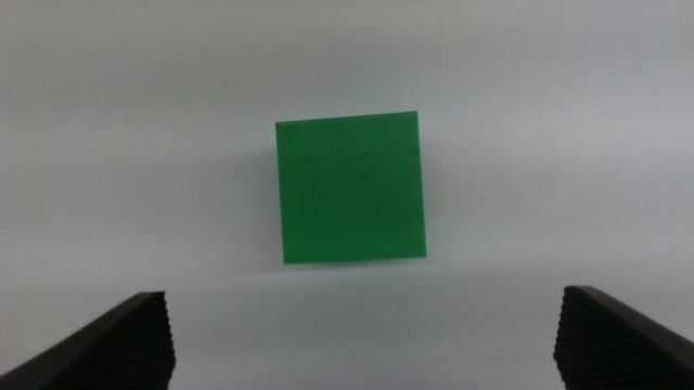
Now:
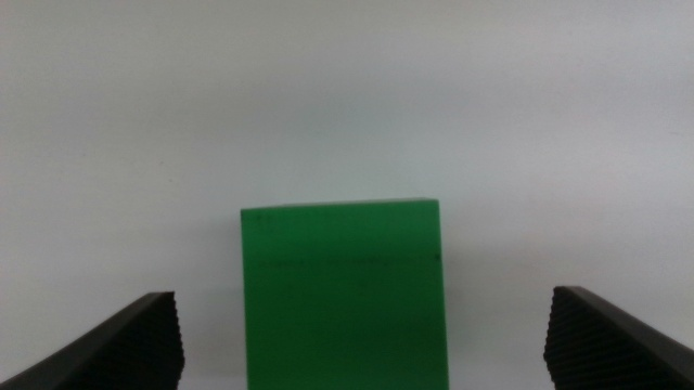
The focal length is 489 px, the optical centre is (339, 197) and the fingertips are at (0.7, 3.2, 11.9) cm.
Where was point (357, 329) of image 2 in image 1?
[358, 204]
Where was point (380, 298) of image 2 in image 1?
[373, 181]
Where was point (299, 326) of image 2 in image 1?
[318, 203]
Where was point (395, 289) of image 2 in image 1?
[384, 175]
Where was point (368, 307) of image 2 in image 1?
[365, 188]
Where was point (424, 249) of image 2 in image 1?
[407, 146]
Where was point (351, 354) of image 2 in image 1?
[354, 221]
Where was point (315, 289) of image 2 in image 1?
[328, 177]
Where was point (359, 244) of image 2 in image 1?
[359, 144]
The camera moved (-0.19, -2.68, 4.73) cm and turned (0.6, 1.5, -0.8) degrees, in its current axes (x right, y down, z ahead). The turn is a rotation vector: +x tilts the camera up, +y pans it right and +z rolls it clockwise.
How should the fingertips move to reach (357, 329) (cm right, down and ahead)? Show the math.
Match in image 1: (358, 204)
Lens distortion: small
With the camera's turn undone = (358, 204) rotated by (-0.6, -1.5, 0.8) degrees = (345, 209)
Parallax in y = 209 - 329 = -120 px
Pixels from centre = 209 - 197 = 12 px
Depth = (focal length * move down - pixels from centre * move ahead) / parallax = (489 * (-2.68) - 12 * 4.73) / (-120) = (-1310.52 - 56.76) / (-120) = -1367.28 / (-120) = 11.4 cm
Right of the camera = (x - centre x) * depth / focal length = (357 - 339) * 11.4 / 489 = 0.4 cm
Down from the camera = (y - centre y) * depth / focal length = (329 - 197) * 11.4 / 489 = 3.1 cm
From the fingertips = (right, down, depth) - fingertips = (0.4, 3.1, 11.4) - (0.7, 3.2, 11.9) = (-0.3, -0.1, -0.5) cm
Would closing now pinch that exact spot? yes
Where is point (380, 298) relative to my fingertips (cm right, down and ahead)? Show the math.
Match in image 1: (373, 181)
Lens distortion: small
With the camera's turn undone = (373, 181) rotated by (-0.6, -1.5, 0.8) degrees = (360, 187)
Parallax in y = 187 - 298 = -111 px
Pixels from centre = 187 - 197 = -10 px
Depth = (focal length * move down - pixels from centre * move ahead) / parallax = (489 * (-2.68) - (-10) * 4.73) / (-111) = (-1310.52 - (-47.3)) / (-111) = -1263.22 / (-111) = 11.4 cm
Right of the camera = (x - centre x) * depth / focal length = (380 - 339) * 11.4 / 489 = 1.0 cm
Down from the camera = (y - centre y) * depth / focal length = (298 - 197) * 11.4 / 489 = 2.4 cm
From the fingertips = (right, down, depth) - fingertips = (1.0, 2.4, 11.4) - (0.7, 3.2, 11.9) = (0.3, -0.8, -0.5) cm
Would closing now pinch that exact spot? yes
